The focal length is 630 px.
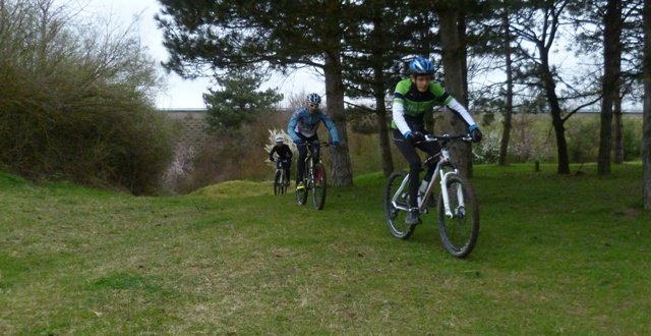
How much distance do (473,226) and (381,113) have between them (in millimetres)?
10979

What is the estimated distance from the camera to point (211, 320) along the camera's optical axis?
14.1ft

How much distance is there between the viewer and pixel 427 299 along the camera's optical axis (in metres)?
4.74

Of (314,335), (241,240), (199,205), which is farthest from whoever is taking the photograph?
(199,205)

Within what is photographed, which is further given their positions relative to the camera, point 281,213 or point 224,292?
point 281,213

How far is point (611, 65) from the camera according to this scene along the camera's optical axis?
1535 cm

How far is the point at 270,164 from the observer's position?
32.8 meters

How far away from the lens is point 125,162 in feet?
65.8

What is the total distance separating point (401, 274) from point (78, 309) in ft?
8.52

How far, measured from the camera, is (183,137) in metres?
37.9

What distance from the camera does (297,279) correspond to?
5312mm

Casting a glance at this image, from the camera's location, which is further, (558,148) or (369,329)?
(558,148)

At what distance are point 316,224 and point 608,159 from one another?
12171 mm

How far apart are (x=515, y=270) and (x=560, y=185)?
9520 mm

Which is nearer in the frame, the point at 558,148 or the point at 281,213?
the point at 281,213

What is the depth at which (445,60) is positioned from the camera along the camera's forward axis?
9.53 meters

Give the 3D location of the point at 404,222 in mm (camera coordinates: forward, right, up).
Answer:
(7207, 897, -619)

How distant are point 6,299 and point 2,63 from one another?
1226cm

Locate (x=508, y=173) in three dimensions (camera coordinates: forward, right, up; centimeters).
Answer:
(1991, 574, -18)

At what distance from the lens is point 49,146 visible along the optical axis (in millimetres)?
16562

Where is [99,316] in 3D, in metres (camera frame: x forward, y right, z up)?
(4.35, -1.56, -1.02)

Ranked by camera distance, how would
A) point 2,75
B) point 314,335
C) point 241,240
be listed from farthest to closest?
point 2,75
point 241,240
point 314,335

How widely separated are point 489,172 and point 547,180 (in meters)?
4.56
